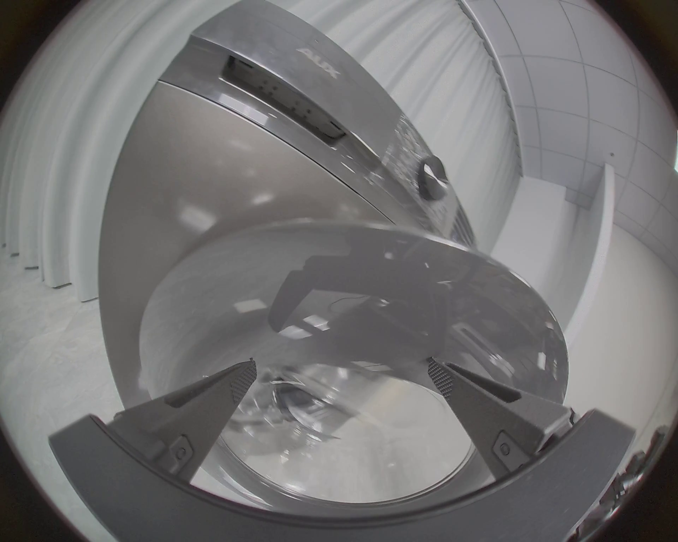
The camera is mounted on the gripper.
Pixel 439,148 is how far from the camera? In inches, please. 33.7
what depth is pixel 348,142 at
In inches, please. 6.1
Checking: how far is pixel 198,171 from my camera right now? In inches, please. 4.5
